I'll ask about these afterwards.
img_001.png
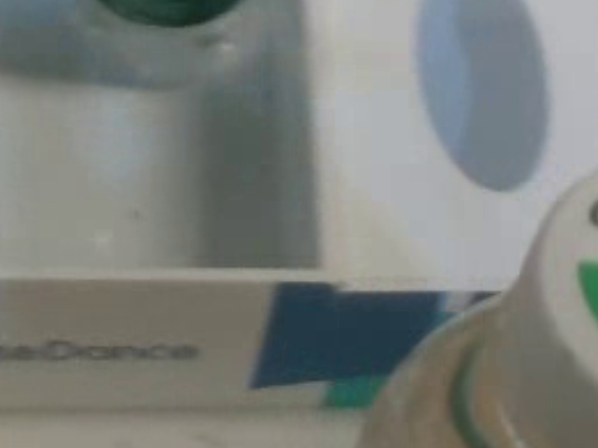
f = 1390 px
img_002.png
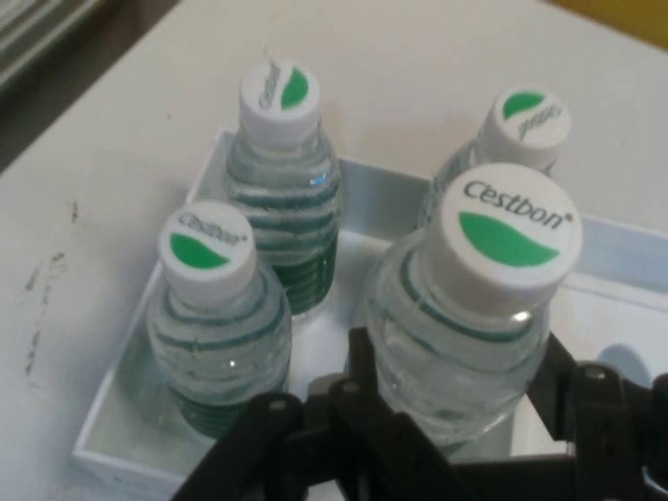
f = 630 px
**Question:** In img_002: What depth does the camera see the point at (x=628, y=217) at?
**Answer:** About 469 mm.

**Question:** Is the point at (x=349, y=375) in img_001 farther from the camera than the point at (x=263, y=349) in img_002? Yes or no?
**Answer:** Yes.

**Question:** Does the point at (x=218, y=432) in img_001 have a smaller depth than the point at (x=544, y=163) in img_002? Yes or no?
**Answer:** No.

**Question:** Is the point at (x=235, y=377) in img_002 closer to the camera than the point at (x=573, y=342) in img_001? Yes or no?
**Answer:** No.

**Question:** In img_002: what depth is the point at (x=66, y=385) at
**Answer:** About 372 mm.

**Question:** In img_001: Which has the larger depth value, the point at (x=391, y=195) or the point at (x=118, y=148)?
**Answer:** The point at (x=118, y=148).

